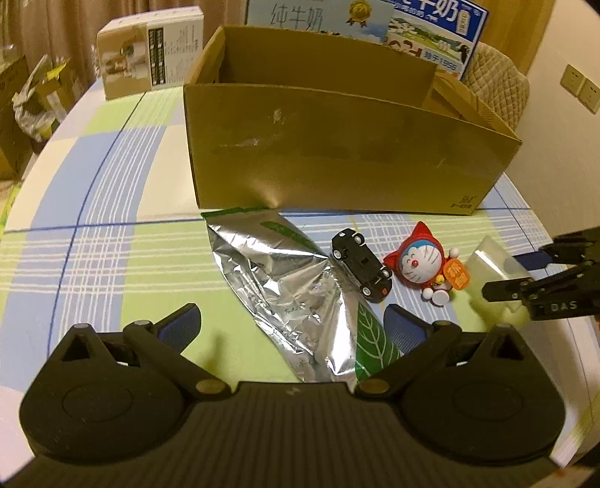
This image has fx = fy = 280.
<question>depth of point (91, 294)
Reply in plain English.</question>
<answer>From the viewpoint of this photo, point (91, 294) is 0.189 metres away.</answer>
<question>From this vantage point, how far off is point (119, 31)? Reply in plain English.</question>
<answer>Relative to the camera, point (119, 31) sits at a depth of 0.280 metres.</answer>
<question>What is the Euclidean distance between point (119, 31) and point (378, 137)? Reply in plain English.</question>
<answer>The distance from point (119, 31) to point (378, 137) is 0.420 metres.</answer>
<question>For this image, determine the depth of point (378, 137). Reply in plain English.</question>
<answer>The estimated depth of point (378, 137) from the camera is 0.207 metres.</answer>
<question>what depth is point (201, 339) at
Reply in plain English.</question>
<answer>The estimated depth of point (201, 339) from the camera is 0.188 metres.</answer>
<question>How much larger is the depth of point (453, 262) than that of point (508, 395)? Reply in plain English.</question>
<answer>The front-to-back separation from point (508, 395) back to point (453, 262) is 0.169 metres.</answer>
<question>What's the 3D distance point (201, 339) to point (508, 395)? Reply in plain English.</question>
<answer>In the real scene, point (201, 339) and point (508, 395) are separated by 0.190 metres, point to point.</answer>
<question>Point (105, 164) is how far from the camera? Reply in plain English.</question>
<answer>Point (105, 164) appears at a camera distance of 0.278 metres.</answer>
